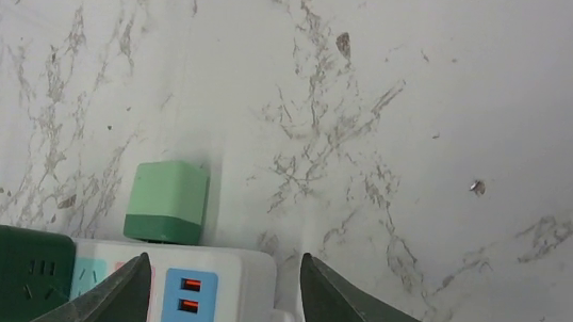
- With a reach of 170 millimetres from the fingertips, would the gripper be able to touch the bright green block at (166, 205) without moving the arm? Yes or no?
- Yes.
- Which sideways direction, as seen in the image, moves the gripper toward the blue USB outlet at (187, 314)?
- Left.
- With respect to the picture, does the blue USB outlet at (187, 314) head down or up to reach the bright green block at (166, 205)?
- Up.
